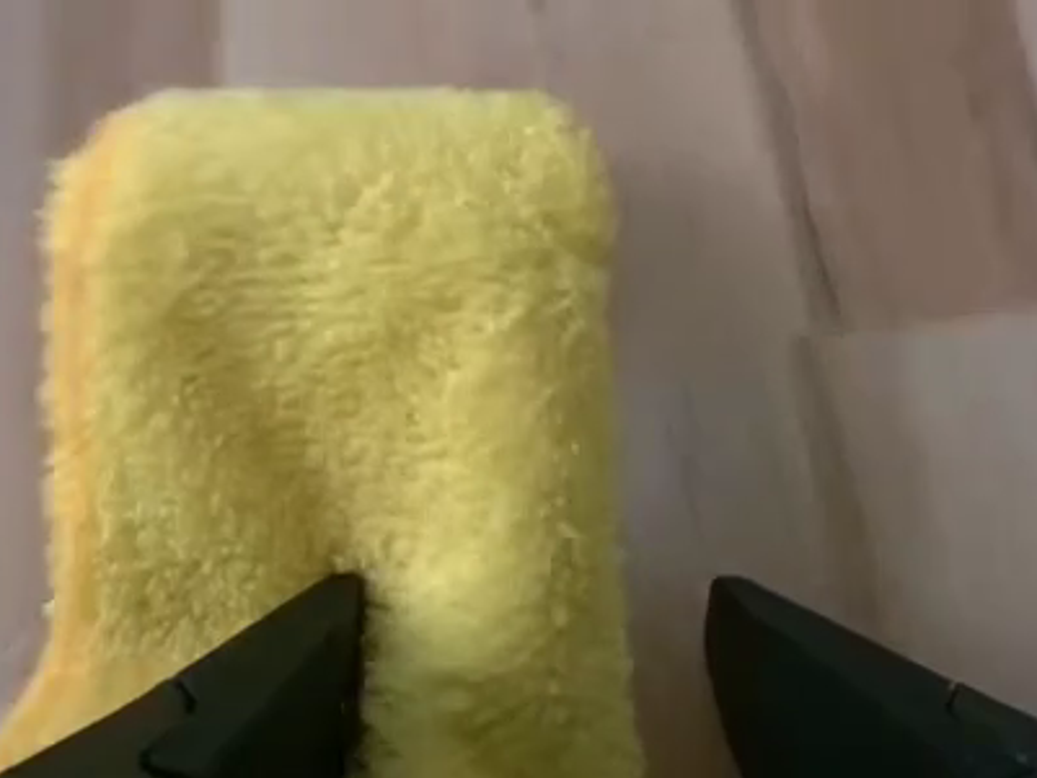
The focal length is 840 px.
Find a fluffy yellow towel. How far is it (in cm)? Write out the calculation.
Pixel: (327, 401)
Edge pixels: (50, 515), (611, 509)
Size in the image = √((611 − 50)² + (515 − 509)²) = 561 px
Physical size ≈ 7.1 cm
Depth = focal length × physical size ÷ size in the image = 840 × 7.1 ÷ 561 = 10.6 cm
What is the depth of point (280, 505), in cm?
10.4
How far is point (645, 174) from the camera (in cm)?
13.0
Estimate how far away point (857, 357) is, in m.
0.119
